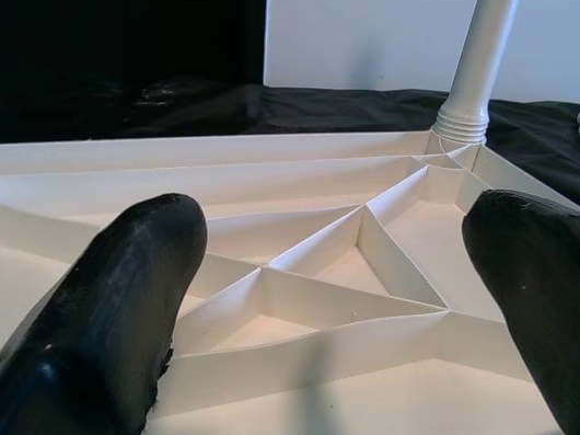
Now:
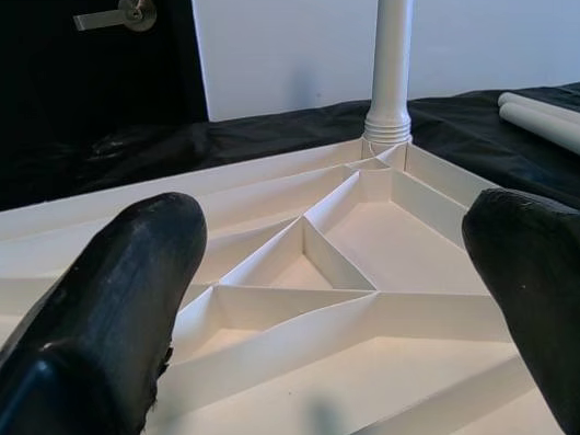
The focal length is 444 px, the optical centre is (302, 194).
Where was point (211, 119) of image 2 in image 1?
[266, 84]
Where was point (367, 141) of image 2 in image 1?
[436, 135]
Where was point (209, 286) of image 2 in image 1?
[257, 267]
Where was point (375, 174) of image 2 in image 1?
[446, 173]
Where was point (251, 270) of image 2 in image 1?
[301, 255]
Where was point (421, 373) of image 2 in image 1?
[491, 417]
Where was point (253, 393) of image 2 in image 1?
[291, 401]
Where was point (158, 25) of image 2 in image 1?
out of view
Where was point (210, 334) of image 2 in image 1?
[248, 320]
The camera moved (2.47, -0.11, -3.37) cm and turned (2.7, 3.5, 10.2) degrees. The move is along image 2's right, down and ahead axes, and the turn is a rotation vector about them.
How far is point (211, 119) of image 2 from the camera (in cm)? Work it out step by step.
In image 1: (266, 84)
Lens distortion: small
Corrected for the turn = (266, 84) rotated by (-2.7, -3.5, -10.2) degrees = (222, 116)
Disparity in x = 222 - 211 = 11 px
Pixels from centre = 222 - 302 = -80 px
Depth = (focal length × move right - pixels from centre × move ahead) / disparity = (444 × 2.47 - (-80) × (-3.37)) / 11 = (1096.68 - 269.6) / 11 = 827.08 / 11 = 75.2 cm
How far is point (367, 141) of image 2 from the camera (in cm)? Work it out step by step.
In image 1: (436, 135)
Lens distortion: small
Corrected for the turn = (436, 135) rotated by (-2.7, -3.5, -10.2) degrees = (396, 137)
Disparity in x = 396 - 367 = 29 px
Pixels from centre = 396 - 302 = 94 px
Depth = (focal length × move right - pixels from centre × move ahead) / disparity = (444 × 2.47 - 94 × (-3.37)) / 29 = (1096.68 - (-316.78)) / 29 = 1413.46 / 29 = 48.7 cm
